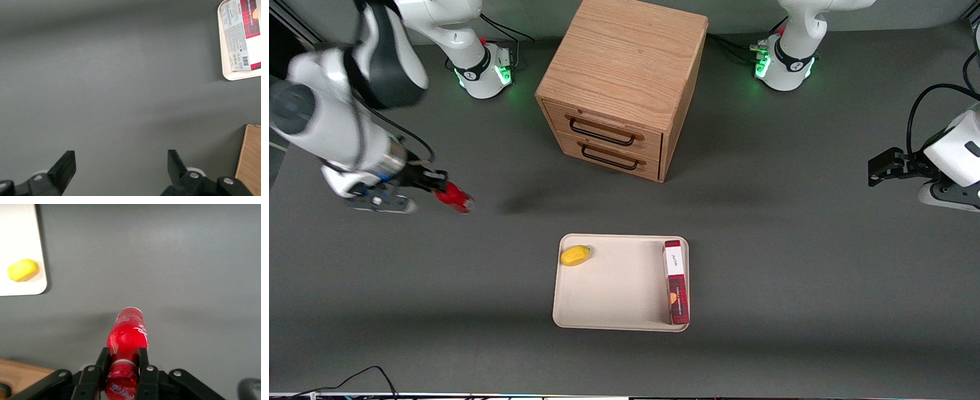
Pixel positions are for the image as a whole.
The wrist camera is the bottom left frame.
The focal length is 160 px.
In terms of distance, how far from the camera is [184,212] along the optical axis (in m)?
0.42

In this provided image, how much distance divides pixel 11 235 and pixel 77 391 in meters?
0.49

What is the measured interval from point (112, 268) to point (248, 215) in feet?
1.31

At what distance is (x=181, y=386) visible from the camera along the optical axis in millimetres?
90

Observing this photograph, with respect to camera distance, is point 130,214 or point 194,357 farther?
point 194,357

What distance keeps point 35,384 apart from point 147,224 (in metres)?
0.43

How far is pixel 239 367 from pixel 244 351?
58 millimetres

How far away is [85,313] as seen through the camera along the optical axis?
46.5cm

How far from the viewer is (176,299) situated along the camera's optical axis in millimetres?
468

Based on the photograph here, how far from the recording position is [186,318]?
48.2 cm

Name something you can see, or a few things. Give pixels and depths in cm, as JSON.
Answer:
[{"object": "coke bottle", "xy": [127, 333], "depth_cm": 16.2}]

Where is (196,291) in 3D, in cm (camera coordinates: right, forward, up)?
(19.1, 46.6, 3.2)

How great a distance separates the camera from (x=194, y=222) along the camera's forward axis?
42.5cm

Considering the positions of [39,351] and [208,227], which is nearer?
[208,227]

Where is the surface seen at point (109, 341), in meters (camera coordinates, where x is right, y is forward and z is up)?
(-0.024, 0.165, -0.041)

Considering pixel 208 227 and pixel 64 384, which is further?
pixel 208 227

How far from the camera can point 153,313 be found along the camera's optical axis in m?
0.47

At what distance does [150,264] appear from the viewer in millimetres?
443
